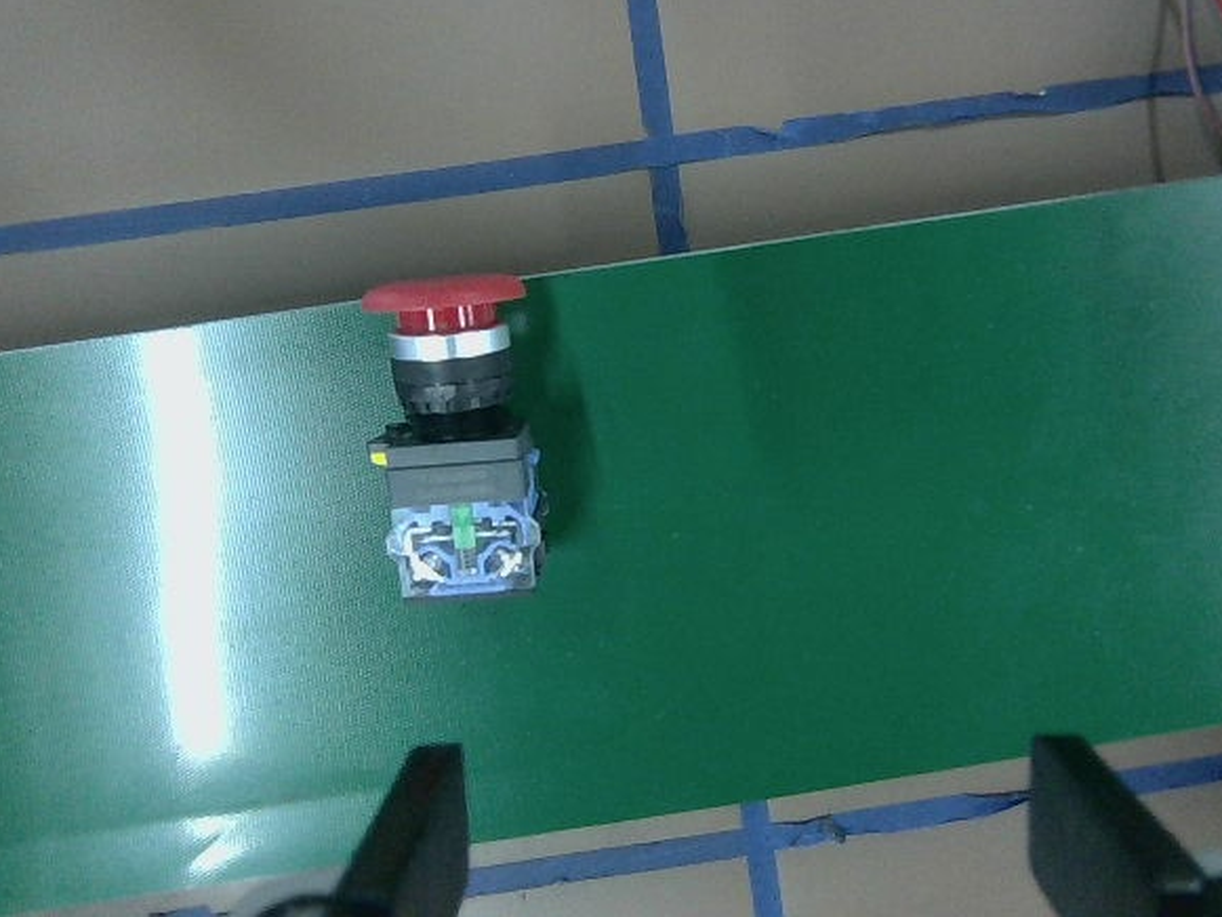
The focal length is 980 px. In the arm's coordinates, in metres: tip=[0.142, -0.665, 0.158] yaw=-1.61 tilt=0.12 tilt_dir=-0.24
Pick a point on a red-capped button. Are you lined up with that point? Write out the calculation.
Red-capped button: at (446, 306)
Where the gripper would land: (706, 633)
Offset right in the image ≈ -0.061 m
Offset up in the image ≈ 0.086 m
Image right, in the arm's axes = (cos(yaw), sin(yaw)) = (cos(-1.61), sin(-1.61)) = (-0.039, -0.999)
Image up, in the arm's axes = (-sin(yaw), cos(yaw)) = (0.999, -0.039)
Move = offset right * image right + offset up * image up = -0.061 * (-0.039, -0.999) + 0.086 * (0.999, -0.039) = (0.088, 0.058) m
Goal = tip + move = (0.142, -0.665) + (0.088, 0.058) = (0.230, -0.607) m
Distance to move = sqrt(0.088^2 + 0.058^2) = 0.105 m
Lined up (within 0.02 m)? 0.105 >= 0.02, so no
